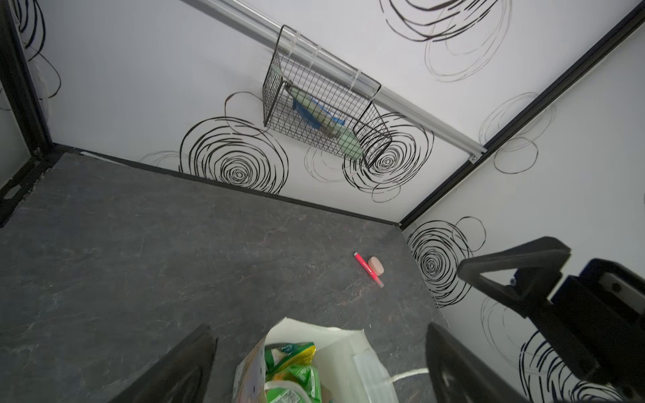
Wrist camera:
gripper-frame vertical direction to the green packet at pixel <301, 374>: down
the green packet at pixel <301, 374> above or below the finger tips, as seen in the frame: below
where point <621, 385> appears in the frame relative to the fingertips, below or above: below
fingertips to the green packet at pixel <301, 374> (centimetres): 26.5
